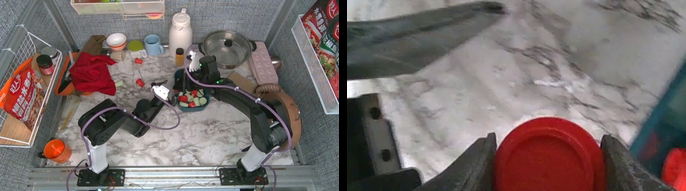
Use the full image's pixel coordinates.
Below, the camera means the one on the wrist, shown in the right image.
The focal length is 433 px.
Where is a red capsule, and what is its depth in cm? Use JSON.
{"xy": [548, 176], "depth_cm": 12.3}
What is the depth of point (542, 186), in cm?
12.3
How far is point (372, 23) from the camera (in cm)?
14.3
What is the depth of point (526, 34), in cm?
33.2
